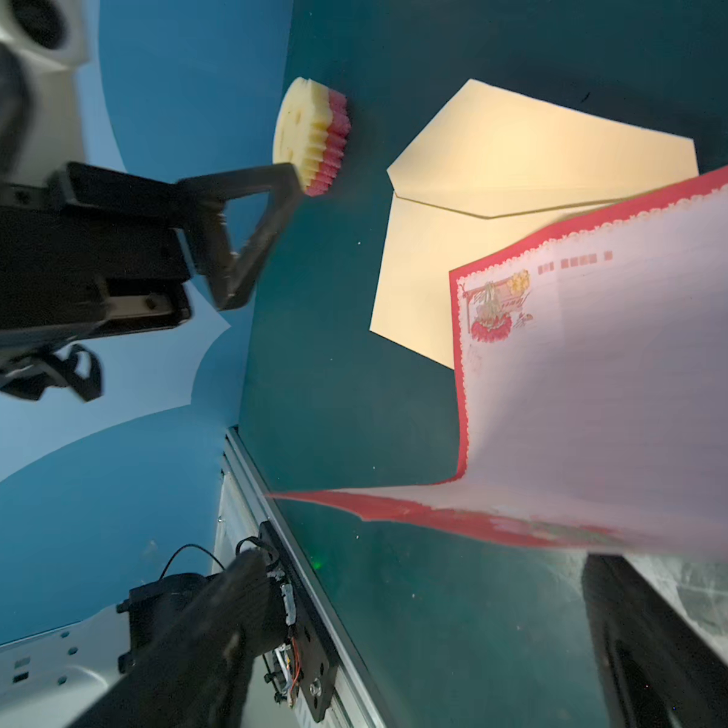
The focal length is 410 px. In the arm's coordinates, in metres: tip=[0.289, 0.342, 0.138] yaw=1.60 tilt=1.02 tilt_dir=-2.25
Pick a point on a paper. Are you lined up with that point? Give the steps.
Paper: pixel (639, 428)
Where the gripper would land if lowered straight down: (645, 496)
Error right in the image: about -0.001 m
Error up in the image: about 0.026 m
Image right, in the arm's axes = (cos(yaw), sin(yaw)) = (cos(1.60), sin(1.60)) = (-0.029, 1.000)
Image up, in the arm's axes = (-sin(yaw), cos(yaw)) = (-1.000, -0.029)
Move = error right * image right + error up * image up = -0.001 * (-0.029, 1.000) + 0.026 * (-1.000, -0.029) = (-0.026, -0.002) m
Goal = tip + move = (0.289, 0.342) + (-0.026, -0.002) = (0.263, 0.340) m
Distance to move = sqrt((-0.026)^2 + (-0.002)^2) = 0.026 m
Lined up (within 0.02 m)? 0.026 >= 0.02, so no
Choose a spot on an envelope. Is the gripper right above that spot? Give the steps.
Envelope: pixel (514, 162)
Where the gripper would land if lowered straight down: (645, 496)
Error right in the image: about -0.058 m
Error up in the image: about 0.163 m
Image right, in the arm's axes = (cos(yaw), sin(yaw)) = (cos(1.60), sin(1.60)) = (-0.029, 1.000)
Image up, in the arm's axes = (-sin(yaw), cos(yaw)) = (-1.000, -0.029)
Move = error right * image right + error up * image up = -0.058 * (-0.029, 1.000) + 0.163 * (-1.000, -0.029) = (-0.161, -0.063) m
Goal = tip + move = (0.289, 0.342) + (-0.161, -0.063) = (0.128, 0.279) m
Distance to move = sqrt((-0.161)^2 + (-0.063)^2) = 0.173 m
Lined up (within 0.02 m)? 0.173 >= 0.02, so no
